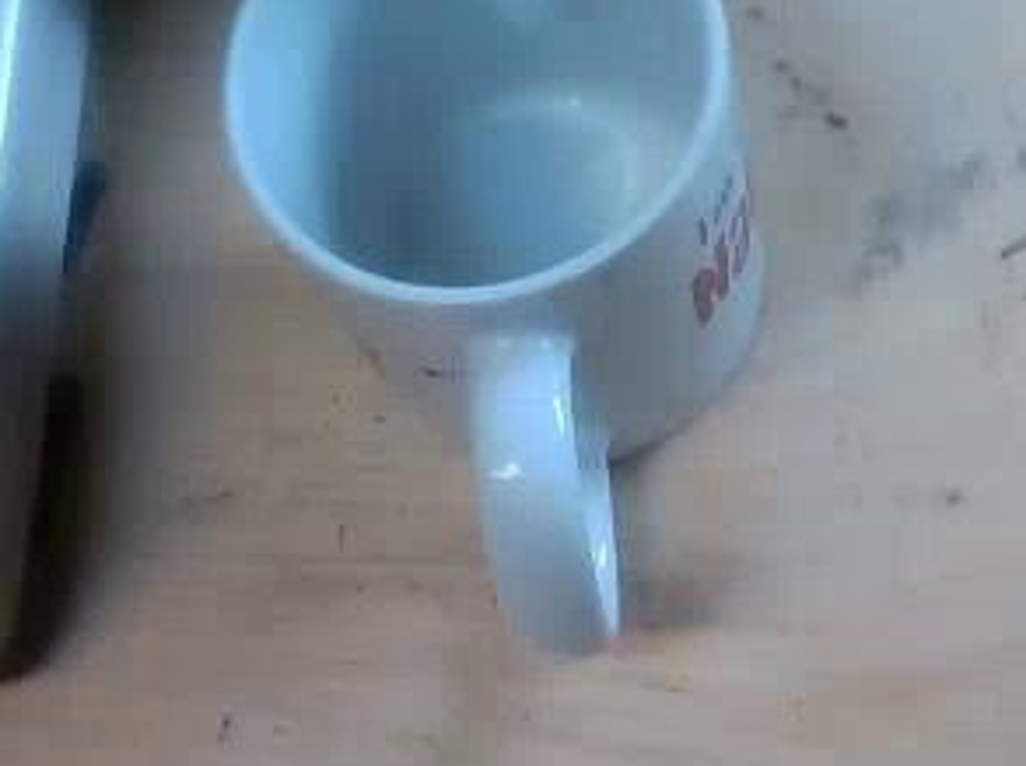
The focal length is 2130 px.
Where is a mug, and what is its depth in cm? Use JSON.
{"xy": [477, 61], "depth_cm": 40.1}
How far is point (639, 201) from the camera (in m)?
0.414
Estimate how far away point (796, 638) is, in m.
0.391
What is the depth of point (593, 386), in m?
0.364
